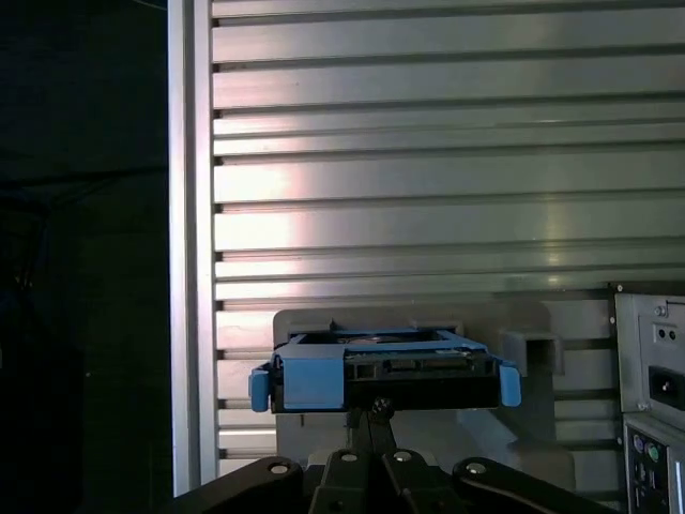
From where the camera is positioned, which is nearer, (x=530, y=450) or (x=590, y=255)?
(x=530, y=450)

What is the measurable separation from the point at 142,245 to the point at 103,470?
0.610 metres

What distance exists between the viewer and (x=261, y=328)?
34.2 centimetres

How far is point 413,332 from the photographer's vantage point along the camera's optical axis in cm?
30.0

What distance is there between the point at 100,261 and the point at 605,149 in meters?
1.199

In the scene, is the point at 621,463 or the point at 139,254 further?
the point at 139,254

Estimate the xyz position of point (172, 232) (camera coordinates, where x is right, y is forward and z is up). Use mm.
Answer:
(-138, 348, 25)

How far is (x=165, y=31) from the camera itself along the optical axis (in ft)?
3.971

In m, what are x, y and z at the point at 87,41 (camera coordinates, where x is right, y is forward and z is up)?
(-0.738, 1.219, 0.645)

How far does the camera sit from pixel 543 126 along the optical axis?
343mm

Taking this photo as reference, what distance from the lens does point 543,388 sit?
1.082 feet

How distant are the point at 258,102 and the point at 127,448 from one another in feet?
3.655

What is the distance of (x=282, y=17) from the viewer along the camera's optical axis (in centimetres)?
35.5

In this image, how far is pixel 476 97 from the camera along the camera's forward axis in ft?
1.134

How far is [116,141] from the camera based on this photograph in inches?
46.77

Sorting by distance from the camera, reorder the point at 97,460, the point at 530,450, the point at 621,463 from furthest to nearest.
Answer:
1. the point at 97,460
2. the point at 621,463
3. the point at 530,450

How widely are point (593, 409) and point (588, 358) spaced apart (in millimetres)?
41

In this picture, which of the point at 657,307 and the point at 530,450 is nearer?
the point at 530,450

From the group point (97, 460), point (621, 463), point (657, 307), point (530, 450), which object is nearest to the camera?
point (530, 450)

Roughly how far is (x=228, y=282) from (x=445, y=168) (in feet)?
0.654

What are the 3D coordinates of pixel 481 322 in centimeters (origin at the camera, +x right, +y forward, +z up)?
(11.0, 33.4, -4.7)

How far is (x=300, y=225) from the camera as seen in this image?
346mm

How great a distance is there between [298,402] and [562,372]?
0.203 meters
